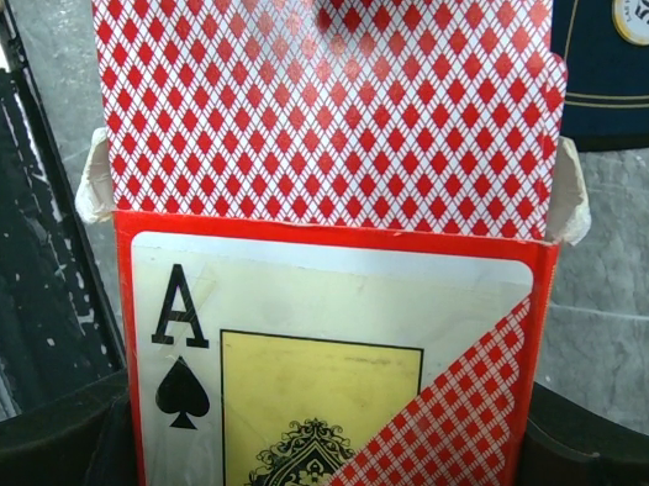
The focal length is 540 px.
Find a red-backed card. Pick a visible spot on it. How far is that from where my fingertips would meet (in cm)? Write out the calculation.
Where the fingertips would meet: at (328, 338), depth ≈ 14.9 cm
Red-backed card: at (333, 344), depth ≈ 8.0 cm
Ahead = object depth - fingertip depth = 8.0 - 14.9 = -6.9 cm
Right of the fingertips ≈ 0.3 cm
Down from the fingertips ≈ -0.8 cm
Distance = sqrt(ahead^2 + right^2 + down^2) = sqrt((-6.9)^2 + 0.3^2 + (-0.8)^2) = 7.0 cm
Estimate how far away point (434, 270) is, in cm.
7.5
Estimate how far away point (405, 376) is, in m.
0.079
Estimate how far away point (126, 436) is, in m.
0.088
